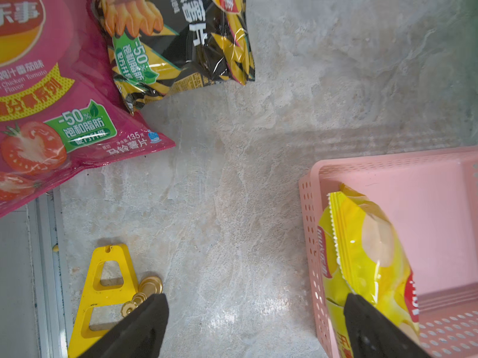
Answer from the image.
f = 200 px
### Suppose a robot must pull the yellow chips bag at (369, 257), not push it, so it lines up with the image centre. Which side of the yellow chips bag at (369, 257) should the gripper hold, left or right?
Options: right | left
left

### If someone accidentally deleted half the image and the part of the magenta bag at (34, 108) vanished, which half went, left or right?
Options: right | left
left

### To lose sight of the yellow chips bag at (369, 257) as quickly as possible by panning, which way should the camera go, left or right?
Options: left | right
left

